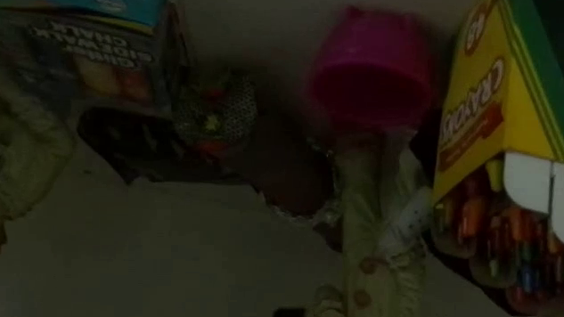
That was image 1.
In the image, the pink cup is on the right.
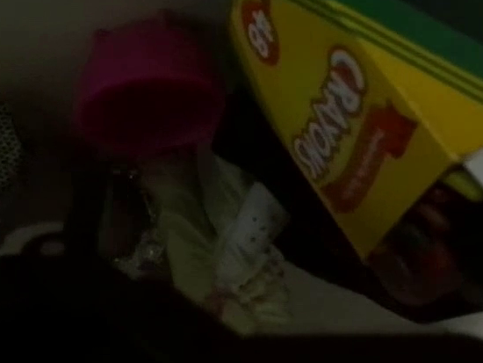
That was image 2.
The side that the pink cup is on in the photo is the left.
